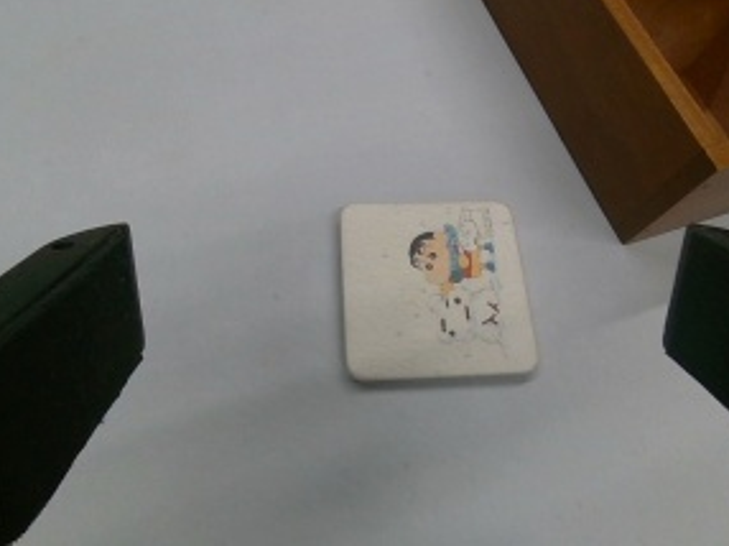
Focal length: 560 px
To land on the small picture tile, should the wooden compartment box at pixel column 646, row 100 move up or down on screen?

Down

Robot gripper fingers open to 1 inch: is the small picture tile too wide to fit between them?

Yes

Determine if the small picture tile sits right or left of the wooden compartment box at pixel column 646, row 100 in the picture.

Left

